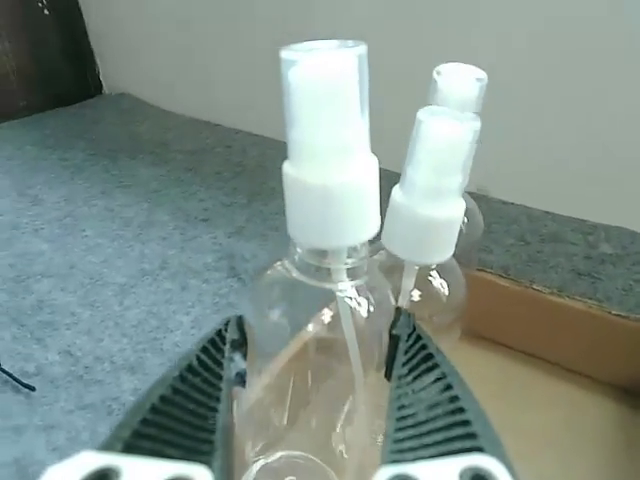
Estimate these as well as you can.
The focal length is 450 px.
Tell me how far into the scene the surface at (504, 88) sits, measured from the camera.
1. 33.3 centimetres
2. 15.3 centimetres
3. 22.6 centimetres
1
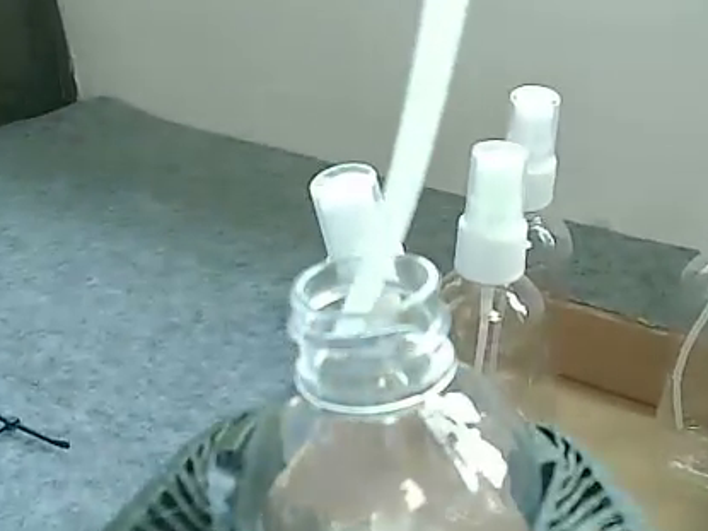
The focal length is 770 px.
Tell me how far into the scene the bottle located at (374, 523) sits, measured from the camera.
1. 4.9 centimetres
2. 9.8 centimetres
2
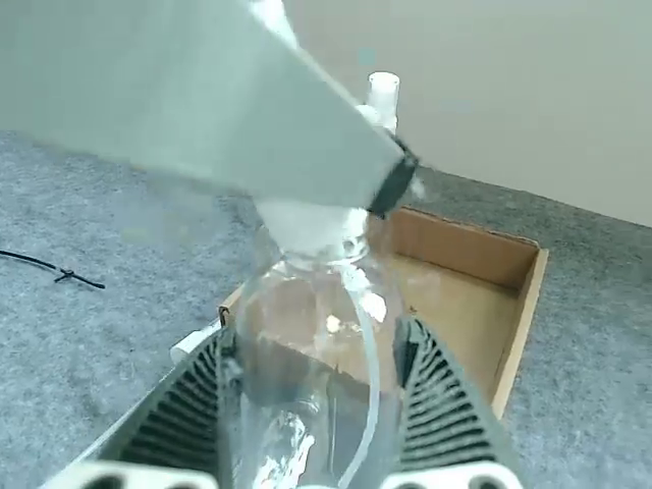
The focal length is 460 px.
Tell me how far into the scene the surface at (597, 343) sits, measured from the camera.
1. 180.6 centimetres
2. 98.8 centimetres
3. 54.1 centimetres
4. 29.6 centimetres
4
